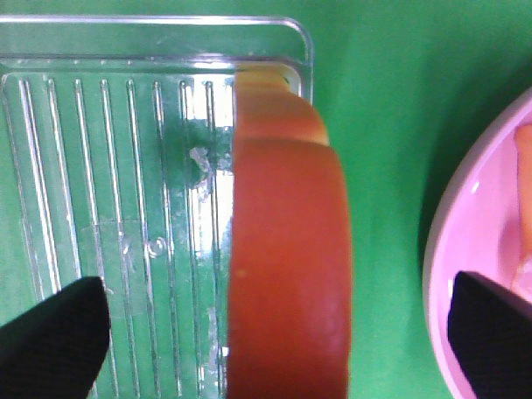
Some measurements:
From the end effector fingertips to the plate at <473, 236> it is 121mm.
